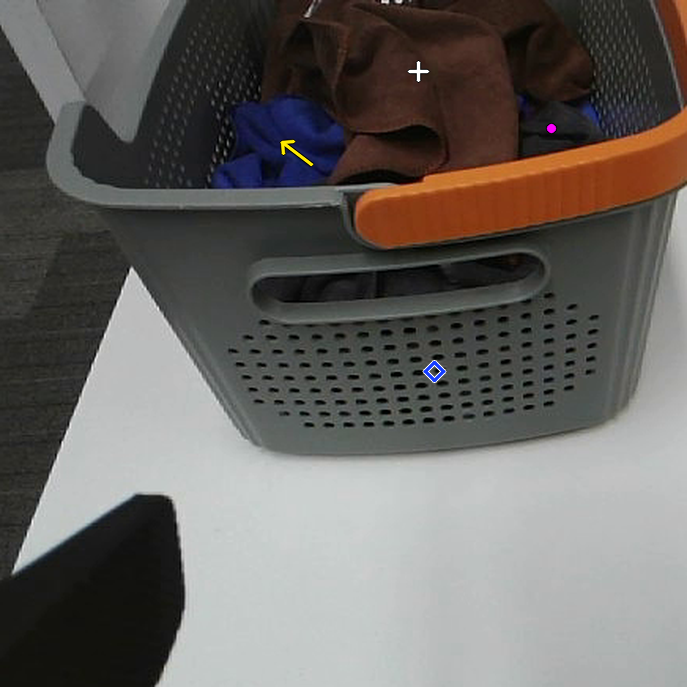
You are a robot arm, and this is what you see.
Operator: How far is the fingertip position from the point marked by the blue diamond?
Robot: 0.242 m
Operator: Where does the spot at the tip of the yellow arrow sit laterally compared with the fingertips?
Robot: left 0.103 m
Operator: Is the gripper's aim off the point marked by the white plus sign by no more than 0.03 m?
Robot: no
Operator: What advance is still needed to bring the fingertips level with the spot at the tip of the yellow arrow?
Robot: 0.392 m
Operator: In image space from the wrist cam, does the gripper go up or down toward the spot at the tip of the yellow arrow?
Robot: up
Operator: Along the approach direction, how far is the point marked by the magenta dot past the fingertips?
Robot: 0.408 m
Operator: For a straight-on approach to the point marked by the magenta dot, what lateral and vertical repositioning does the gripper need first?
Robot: right 0.063 m, then up 0.025 m
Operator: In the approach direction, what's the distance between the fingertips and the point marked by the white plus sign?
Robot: 0.381 m
